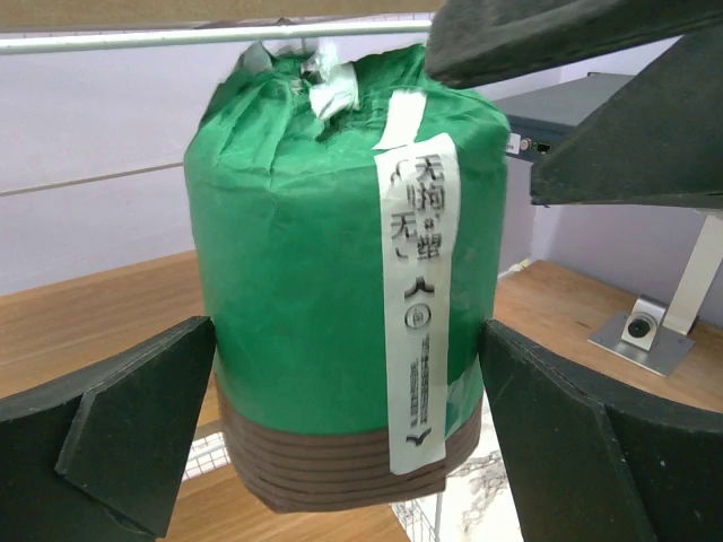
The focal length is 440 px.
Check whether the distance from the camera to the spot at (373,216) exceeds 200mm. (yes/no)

no

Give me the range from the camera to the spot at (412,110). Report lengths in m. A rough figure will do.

~0.11m

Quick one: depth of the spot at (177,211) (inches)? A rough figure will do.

~17in

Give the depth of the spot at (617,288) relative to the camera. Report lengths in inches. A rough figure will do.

~28in

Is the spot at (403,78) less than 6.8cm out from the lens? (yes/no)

no

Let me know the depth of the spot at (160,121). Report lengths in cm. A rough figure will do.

~39cm

